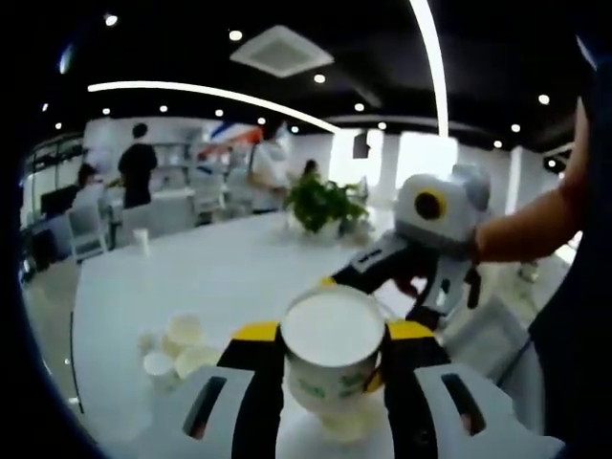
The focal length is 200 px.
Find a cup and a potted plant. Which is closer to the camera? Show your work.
Cup: at (332, 327), depth: about 9.1 cm
Potted plant: at (319, 205), depth: about 81.5 cm
Comparison: 9.1 < 81.5
Answer: cup
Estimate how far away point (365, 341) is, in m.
0.083
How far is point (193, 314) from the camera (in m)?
0.382
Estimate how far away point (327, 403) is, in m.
0.088
